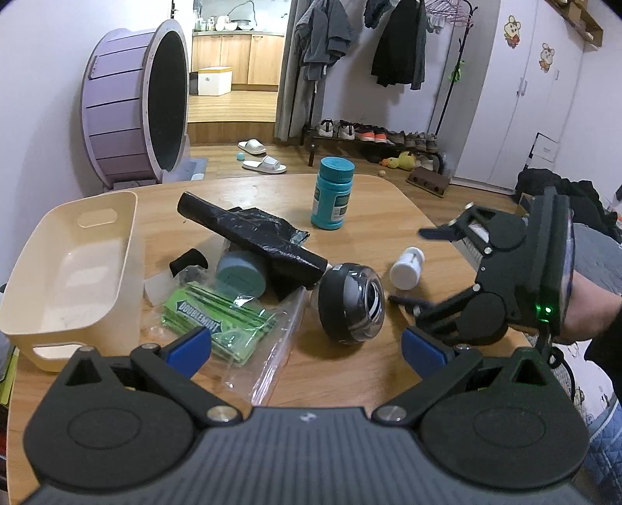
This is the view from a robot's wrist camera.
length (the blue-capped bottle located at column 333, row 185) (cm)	9.8
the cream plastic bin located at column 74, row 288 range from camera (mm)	257
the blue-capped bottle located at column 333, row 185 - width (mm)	45
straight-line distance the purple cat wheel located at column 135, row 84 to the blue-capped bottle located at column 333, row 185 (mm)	912
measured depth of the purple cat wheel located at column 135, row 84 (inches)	29.1
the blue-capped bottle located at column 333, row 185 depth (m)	0.351
